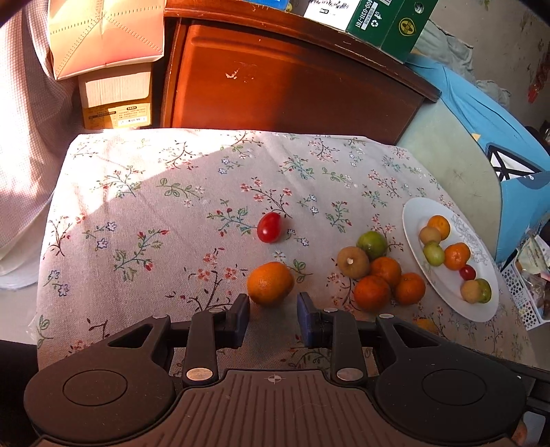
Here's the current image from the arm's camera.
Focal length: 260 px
Seen from the camera, in which direction would pushing the green fruit at (371, 242) sideways first bring it nearer to the cherry tomato at (270, 227): right or left?
left
If someone looks at this photo as it is, which side, left or right, should they search for the plate at (419, 210)?
right
If this photo were flipped top to bottom, would the green fruit at (371, 242) appear to the left or right of the cherry tomato at (270, 227)?
right
